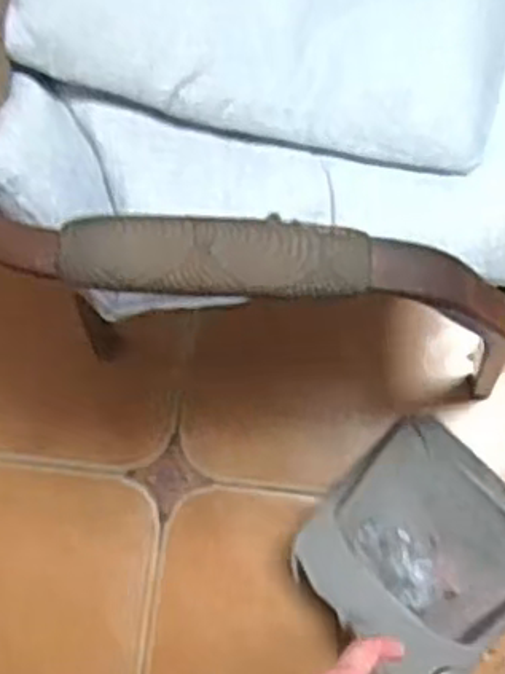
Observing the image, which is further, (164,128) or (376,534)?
(376,534)

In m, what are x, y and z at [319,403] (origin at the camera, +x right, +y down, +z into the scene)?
(0.088, 0.088, 1.239)

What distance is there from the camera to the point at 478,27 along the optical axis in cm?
72.6

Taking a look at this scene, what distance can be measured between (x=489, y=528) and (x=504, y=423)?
131 mm

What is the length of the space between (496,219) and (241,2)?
0.815ft

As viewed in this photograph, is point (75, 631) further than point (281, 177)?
Yes

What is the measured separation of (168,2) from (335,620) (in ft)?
2.251

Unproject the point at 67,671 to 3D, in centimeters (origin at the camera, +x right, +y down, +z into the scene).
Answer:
(-23.0, 41.9, 119.5)

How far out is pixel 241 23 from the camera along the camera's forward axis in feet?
2.401

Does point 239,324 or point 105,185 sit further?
point 239,324

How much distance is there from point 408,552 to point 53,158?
66.1cm

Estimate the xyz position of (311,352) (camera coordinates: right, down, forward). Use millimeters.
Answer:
(77, 22, 1238)

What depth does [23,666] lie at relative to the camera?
120.9cm

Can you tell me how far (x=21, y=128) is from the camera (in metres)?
0.683

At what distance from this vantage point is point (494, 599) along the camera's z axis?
44.53 inches

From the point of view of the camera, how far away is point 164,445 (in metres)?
1.222

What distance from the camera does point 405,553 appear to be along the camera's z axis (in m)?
1.121

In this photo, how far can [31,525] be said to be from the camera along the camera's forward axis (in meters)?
1.235

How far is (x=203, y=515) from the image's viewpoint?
1.192 metres

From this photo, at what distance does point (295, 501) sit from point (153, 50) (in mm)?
602
